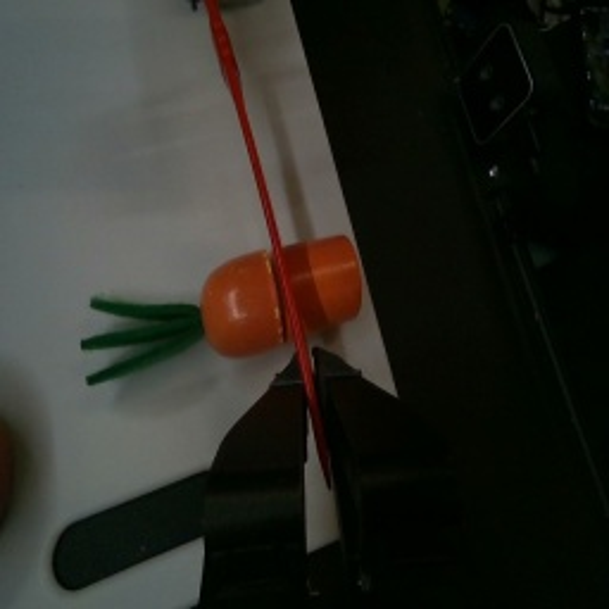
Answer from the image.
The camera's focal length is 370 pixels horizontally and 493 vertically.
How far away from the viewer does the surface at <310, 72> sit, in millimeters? Its depth is about 249 millimeters.
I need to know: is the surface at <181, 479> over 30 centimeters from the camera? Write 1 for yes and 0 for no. 0
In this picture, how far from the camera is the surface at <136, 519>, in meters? Roughly 0.17 meters.
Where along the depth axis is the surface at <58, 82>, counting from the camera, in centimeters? Its depth is about 22 centimeters.
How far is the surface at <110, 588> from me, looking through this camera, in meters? Maybe 0.17 meters.
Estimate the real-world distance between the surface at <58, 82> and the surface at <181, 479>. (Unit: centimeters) Around 19 centimeters, point to point.
